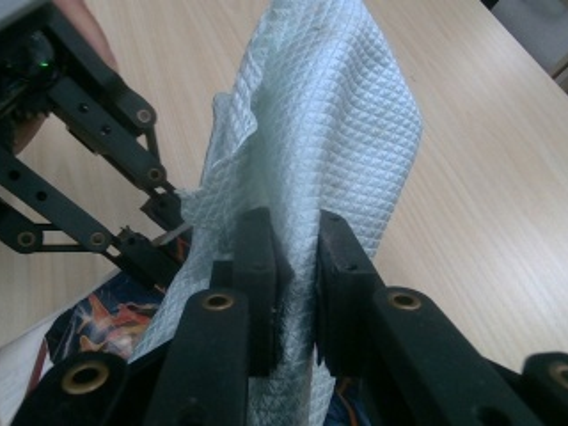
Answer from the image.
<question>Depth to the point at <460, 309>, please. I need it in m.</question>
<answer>0.273</answer>
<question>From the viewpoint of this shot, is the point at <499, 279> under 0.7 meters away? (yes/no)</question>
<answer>Yes</answer>
